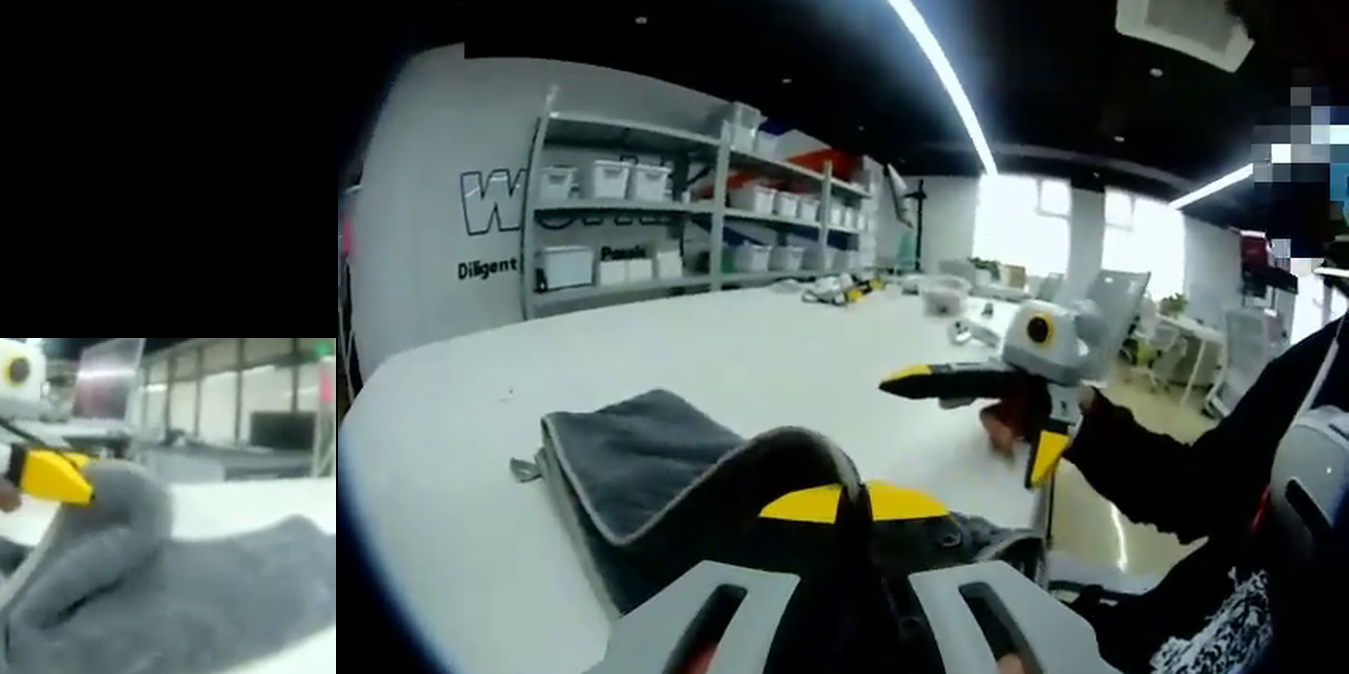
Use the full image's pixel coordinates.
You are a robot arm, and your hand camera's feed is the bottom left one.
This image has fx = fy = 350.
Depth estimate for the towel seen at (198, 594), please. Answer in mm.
235 mm.
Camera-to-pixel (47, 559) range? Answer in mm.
191 mm.
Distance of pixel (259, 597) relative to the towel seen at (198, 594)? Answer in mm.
44 mm.
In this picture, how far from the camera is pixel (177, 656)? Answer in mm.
179 mm.
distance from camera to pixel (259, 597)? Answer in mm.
237 mm.
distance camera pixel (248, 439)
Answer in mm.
4463 mm.
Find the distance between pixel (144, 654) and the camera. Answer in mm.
176 mm.
